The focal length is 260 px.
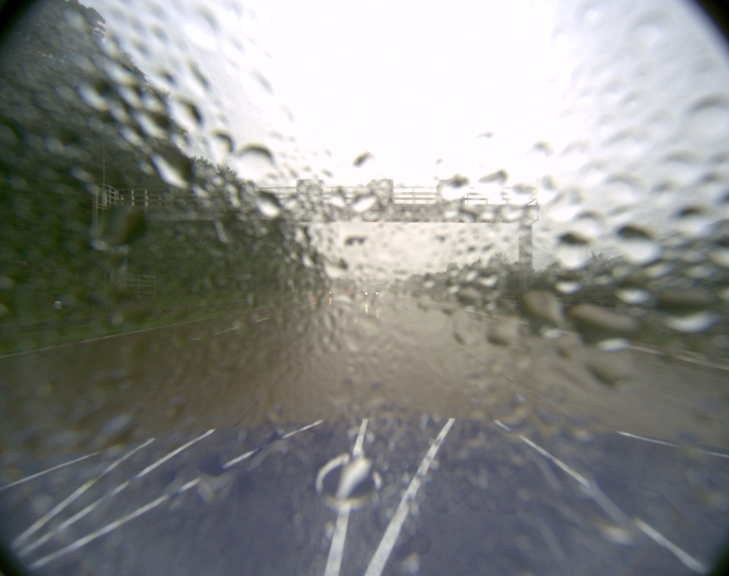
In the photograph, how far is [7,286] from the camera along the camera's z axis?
11001 millimetres

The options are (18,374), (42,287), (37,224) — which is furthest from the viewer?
(37,224)

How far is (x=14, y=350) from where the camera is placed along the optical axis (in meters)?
7.34

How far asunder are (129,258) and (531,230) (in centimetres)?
2531

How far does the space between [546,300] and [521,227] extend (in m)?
4.56

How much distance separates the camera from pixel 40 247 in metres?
13.7

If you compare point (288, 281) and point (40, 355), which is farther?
point (288, 281)

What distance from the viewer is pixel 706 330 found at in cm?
571

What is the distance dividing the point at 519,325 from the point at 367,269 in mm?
9709

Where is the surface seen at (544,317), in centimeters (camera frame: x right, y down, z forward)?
(754, 114, 1079)

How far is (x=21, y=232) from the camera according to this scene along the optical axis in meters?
12.9

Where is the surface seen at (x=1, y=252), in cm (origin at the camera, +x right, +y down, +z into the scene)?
(-1575, -165, 1108)

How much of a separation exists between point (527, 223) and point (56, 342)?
811 inches

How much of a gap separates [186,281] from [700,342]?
1069 inches

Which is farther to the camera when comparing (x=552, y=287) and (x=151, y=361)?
(x=552, y=287)

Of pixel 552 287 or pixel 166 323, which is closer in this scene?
pixel 166 323

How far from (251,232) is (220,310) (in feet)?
132

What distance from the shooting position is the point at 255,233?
177ft

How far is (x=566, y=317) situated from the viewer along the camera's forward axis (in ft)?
33.6

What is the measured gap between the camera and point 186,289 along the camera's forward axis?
70.3 feet

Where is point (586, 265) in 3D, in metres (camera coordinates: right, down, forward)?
(31.73, -3.71, 36.87)

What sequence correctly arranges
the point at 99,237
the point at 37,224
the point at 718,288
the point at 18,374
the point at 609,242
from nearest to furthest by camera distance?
the point at 609,242 → the point at 18,374 → the point at 37,224 → the point at 99,237 → the point at 718,288

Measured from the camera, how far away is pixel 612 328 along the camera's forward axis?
7.78 meters
